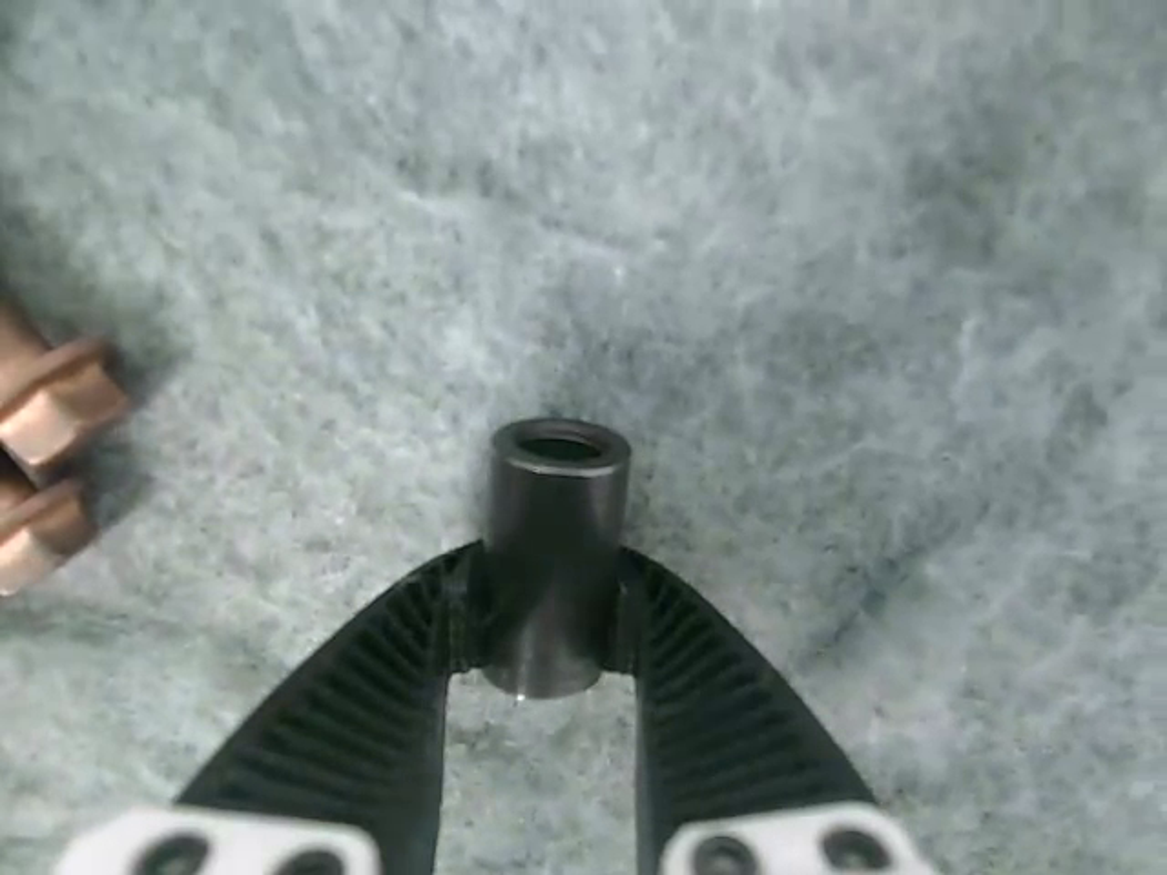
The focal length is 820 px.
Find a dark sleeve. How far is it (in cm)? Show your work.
Pixel: (557, 502)
Edges: (552, 697), (557, 418)
Apparent size = sqrt((557 - 552)^2 + (697 - 418)^2) = 279 px
True size ≈ 3.7 cm
Depth = focal length * true size / apparent size = 820 * 3.7 / 279 = 10.9 cm
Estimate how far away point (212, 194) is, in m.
0.107
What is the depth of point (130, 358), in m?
0.113
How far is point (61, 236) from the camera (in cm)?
10.8
